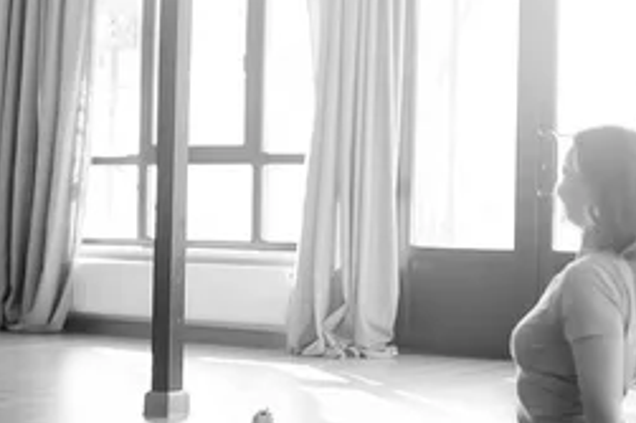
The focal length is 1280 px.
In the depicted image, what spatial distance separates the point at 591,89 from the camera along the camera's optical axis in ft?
22.7

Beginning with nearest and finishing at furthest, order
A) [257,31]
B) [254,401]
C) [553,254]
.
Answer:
1. [254,401]
2. [553,254]
3. [257,31]

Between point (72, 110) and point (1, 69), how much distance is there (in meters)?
0.79

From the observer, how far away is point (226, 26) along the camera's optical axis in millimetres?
8401

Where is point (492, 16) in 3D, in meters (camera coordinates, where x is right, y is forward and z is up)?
(1.00, 7.28, 1.12)

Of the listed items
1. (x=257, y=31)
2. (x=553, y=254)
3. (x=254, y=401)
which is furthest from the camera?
(x=257, y=31)

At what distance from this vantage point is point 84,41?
860cm

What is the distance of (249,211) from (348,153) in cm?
112

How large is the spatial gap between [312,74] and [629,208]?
5413 millimetres

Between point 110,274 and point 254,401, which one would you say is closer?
point 254,401

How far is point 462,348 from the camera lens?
722cm

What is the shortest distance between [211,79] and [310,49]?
1064mm

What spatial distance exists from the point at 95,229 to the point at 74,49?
1.24 m

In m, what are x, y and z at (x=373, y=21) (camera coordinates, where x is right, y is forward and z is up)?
(0.32, 7.34, 1.09)

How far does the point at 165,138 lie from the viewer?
15.3 ft

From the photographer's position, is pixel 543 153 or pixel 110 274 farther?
pixel 110 274

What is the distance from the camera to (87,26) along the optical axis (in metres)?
8.60

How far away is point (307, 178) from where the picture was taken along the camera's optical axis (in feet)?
24.4

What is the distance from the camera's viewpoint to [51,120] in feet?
28.4

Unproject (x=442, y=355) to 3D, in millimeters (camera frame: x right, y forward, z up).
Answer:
(700, 7214, -813)

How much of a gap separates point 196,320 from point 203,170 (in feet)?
3.25

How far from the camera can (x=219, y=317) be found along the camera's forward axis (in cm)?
800

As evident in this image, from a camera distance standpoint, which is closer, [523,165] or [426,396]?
[426,396]
